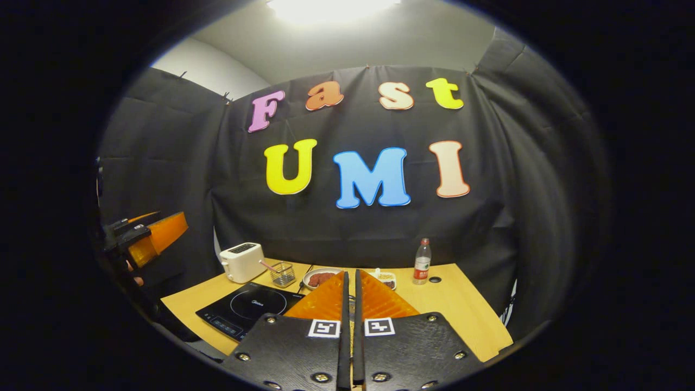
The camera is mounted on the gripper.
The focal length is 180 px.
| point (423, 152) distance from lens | 29.1 inches |
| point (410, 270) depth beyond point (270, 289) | 8.2 inches |
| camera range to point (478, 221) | 26.3 inches |
